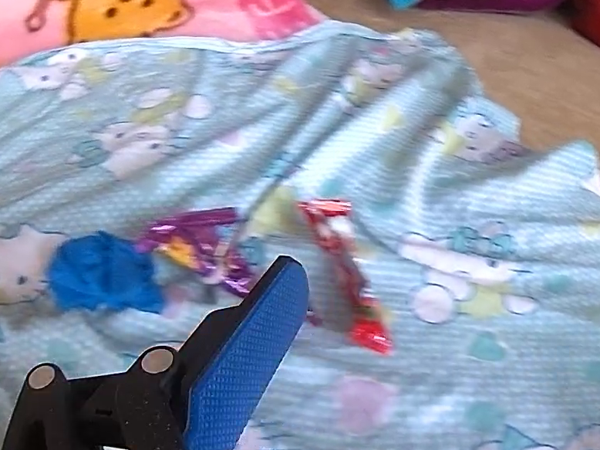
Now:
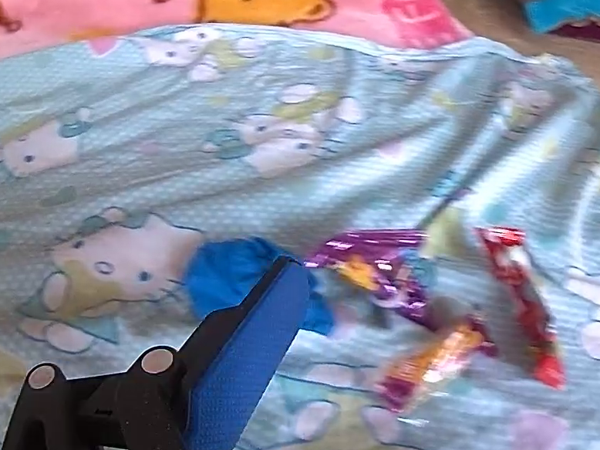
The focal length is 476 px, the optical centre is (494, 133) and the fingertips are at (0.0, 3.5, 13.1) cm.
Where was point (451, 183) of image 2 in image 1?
[283, 163]
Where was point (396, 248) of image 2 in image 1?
[212, 227]
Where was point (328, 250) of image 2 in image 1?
[153, 235]
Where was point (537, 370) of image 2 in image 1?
[353, 335]
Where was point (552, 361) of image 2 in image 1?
[375, 326]
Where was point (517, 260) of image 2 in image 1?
[338, 229]
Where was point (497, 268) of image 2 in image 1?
[320, 239]
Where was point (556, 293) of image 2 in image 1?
[386, 260]
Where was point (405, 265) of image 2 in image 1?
[221, 242]
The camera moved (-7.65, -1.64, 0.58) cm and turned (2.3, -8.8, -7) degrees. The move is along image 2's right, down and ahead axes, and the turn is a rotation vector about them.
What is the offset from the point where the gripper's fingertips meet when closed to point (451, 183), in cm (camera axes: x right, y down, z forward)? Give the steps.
Match in image 1: (283, 163)
Lens distortion: too large to triangulate
Depth by eye: about 34.5 cm
Right of the camera = (x - centre x) * depth / focal length = (451 - 494) * 34.5 / 476 = -3.1 cm
Down from the camera = (y - centre y) * depth / focal length = (183 - 133) * 34.5 / 476 = 3.6 cm
Offset = (right, down, depth) - fingertips = (-3.1, 3.6, 34.5) - (0.0, 3.5, 13.1) = (-3.1, 0.1, 21.4) cm
Between the fingers? no
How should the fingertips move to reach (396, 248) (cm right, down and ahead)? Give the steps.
Match in image 1: (212, 227)
Lens distortion: too large to triangulate
Depth by eye: about 25.0 cm
Right of the camera: about -5.4 cm
Down from the camera: about 6.2 cm
Offset = (right, down, depth) - fingertips = (-5.4, 6.2, 25.0) - (0.0, 3.5, 13.1) = (-5.4, 2.7, 11.9) cm
Between the fingers? no
